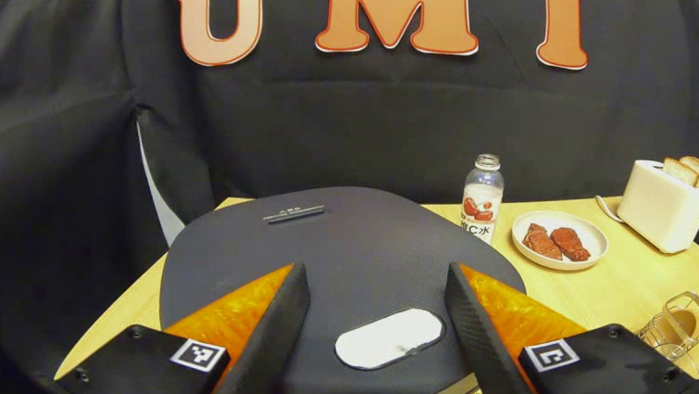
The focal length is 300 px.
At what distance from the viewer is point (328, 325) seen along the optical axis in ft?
0.443

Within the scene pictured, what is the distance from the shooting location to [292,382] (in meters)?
0.103

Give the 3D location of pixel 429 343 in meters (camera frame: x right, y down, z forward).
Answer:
(0.035, 0.078, 0.118)

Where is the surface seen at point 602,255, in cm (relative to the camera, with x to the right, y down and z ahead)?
(40.5, 12.6, 34.4)

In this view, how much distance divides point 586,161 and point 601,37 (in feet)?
1.240

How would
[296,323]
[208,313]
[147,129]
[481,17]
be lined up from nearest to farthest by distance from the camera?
[208,313] → [296,323] → [481,17] → [147,129]

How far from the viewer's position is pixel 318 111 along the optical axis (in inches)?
24.70

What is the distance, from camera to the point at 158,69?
651 millimetres

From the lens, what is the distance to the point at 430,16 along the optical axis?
1.558 feet

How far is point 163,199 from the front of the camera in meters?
0.852

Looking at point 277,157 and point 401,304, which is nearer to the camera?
point 401,304

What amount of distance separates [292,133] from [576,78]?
70.3 centimetres

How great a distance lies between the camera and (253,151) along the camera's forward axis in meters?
0.717

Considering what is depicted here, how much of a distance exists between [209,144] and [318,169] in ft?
1.151

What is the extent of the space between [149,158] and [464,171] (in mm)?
907

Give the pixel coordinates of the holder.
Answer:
(673, 331)

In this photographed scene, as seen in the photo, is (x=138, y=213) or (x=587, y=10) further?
(x=138, y=213)

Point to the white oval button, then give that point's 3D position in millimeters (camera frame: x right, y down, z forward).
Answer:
(389, 337), at (17, 76, 124)

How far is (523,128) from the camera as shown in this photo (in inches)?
22.51
